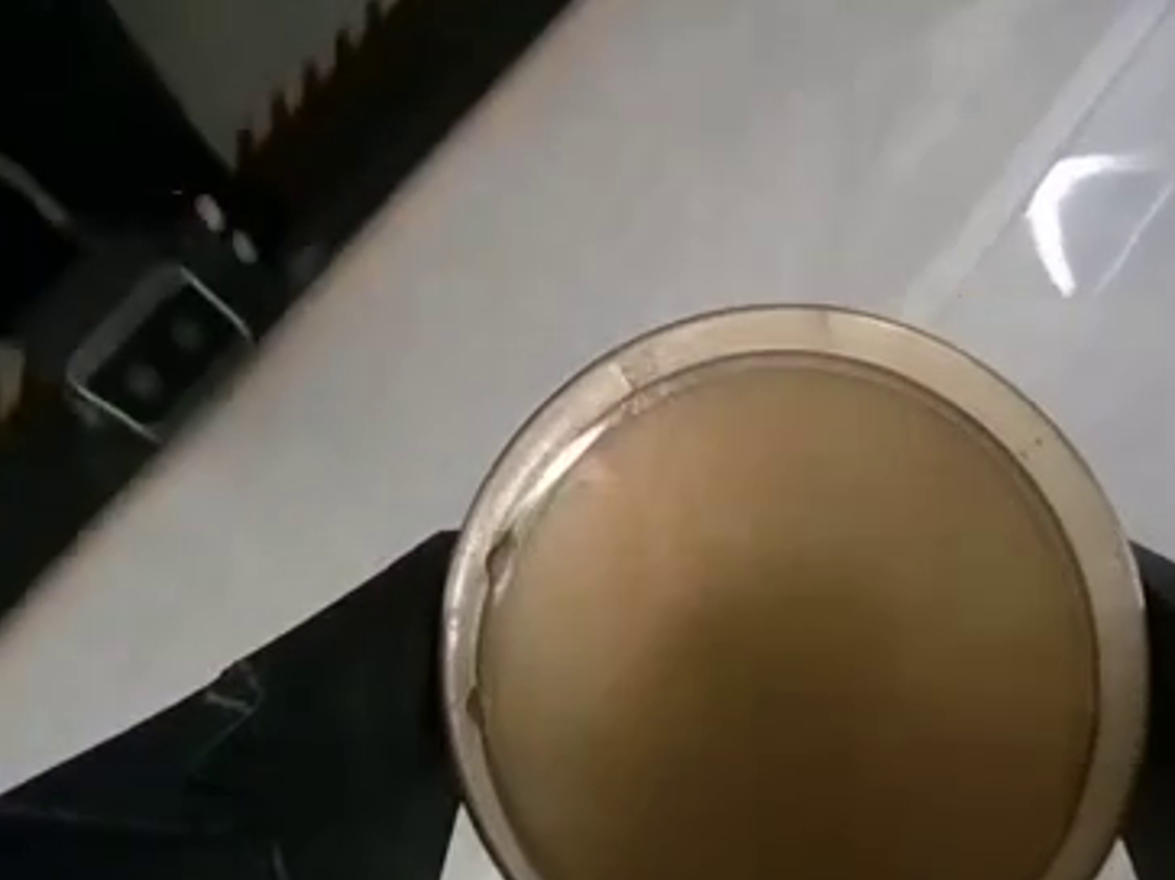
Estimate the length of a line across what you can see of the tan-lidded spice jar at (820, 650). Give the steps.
True size ≈ 5.5 cm
Edges: (441, 650), (1144, 650)
Apparent size = 1144 - 441 = 703 px
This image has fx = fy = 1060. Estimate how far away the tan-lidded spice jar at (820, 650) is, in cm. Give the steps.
Distance from the camera = focal length * true size / apparent size = 1060 * 5.5 / 703 = 8.3 cm
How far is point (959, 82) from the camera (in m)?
0.351
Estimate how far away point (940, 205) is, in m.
0.335
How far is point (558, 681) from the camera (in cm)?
8.5
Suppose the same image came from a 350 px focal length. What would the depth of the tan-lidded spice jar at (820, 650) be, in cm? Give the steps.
Distance from the camera = focal length * true size / apparent size = 350 * 5.5 / 703 = 2.7 cm
